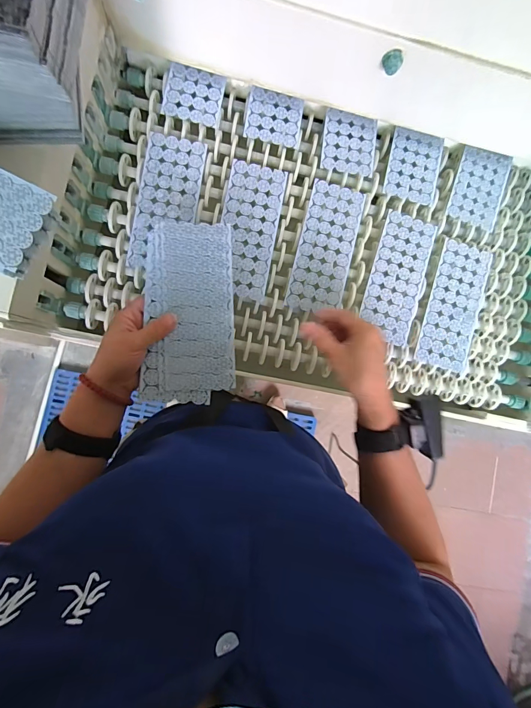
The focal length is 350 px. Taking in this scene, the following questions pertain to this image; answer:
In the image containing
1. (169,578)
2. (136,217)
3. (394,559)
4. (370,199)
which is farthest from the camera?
(370,199)

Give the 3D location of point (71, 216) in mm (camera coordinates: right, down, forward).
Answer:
(-255, -181, 466)

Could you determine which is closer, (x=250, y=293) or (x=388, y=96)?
(x=250, y=293)

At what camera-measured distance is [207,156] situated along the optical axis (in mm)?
518

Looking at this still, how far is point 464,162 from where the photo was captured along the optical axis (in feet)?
1.821

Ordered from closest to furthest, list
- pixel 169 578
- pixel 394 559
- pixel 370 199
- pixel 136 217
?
pixel 169 578 → pixel 394 559 → pixel 136 217 → pixel 370 199

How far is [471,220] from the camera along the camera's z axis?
550 millimetres

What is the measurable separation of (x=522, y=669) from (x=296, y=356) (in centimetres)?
203.3

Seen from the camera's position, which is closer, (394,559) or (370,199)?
(394,559)

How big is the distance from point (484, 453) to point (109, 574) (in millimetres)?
1762

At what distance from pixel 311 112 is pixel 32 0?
0.384 meters

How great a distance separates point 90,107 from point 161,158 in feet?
0.323

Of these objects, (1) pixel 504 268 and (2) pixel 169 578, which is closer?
(2) pixel 169 578

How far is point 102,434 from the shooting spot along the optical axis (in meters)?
0.408

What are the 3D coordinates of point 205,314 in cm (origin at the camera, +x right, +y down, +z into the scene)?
(-7.0, -4.7, 41.5)

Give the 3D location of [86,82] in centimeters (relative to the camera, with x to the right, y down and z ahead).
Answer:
(-21.7, -32.9, 43.0)

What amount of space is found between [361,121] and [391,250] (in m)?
0.201

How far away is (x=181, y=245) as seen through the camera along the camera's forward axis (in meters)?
0.411

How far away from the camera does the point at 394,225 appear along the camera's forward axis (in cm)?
53.2

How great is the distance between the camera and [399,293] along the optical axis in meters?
0.528

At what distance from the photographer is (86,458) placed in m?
0.394

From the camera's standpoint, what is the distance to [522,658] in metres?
1.550

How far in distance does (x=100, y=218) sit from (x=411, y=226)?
0.453 m
